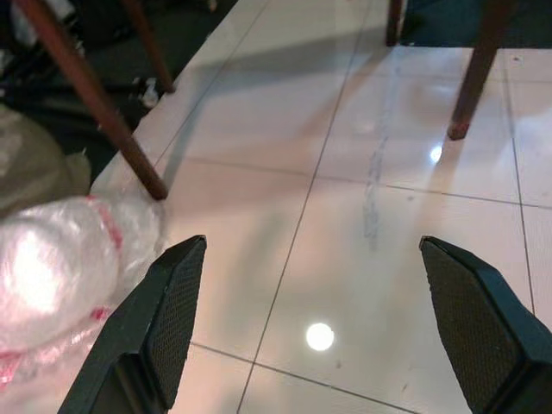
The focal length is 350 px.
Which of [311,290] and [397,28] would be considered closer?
[311,290]

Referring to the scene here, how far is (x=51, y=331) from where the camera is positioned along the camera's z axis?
68.4cm

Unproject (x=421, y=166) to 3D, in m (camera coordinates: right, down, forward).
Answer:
(0.418, -0.103, 1.005)

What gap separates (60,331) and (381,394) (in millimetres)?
656

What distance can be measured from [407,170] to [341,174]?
19.0 cm

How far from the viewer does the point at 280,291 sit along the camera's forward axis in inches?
32.82

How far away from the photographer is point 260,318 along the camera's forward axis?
0.80 metres

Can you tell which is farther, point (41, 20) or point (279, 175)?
point (279, 175)

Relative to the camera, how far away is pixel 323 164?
106.5 centimetres

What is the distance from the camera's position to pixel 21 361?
74.5cm

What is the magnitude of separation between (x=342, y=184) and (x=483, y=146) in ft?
1.41

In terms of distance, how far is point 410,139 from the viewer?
107.5cm

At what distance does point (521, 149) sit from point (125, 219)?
1.10 metres

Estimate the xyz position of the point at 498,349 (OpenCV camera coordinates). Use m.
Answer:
(0.047, 0.031, 0.073)

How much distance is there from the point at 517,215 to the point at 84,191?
3.998 ft

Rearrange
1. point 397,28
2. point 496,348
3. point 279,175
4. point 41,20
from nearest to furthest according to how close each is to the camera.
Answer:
point 496,348 < point 41,20 < point 279,175 < point 397,28

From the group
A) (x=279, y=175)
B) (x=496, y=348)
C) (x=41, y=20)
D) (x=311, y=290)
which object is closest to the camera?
(x=496, y=348)

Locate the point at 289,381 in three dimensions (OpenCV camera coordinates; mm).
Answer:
(24, 372, 708)

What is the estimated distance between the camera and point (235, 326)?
31.31 inches

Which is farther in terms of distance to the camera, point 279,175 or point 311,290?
point 279,175

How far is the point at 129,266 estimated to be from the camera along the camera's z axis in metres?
0.85

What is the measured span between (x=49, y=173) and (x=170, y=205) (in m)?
0.33

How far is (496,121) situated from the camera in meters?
1.07
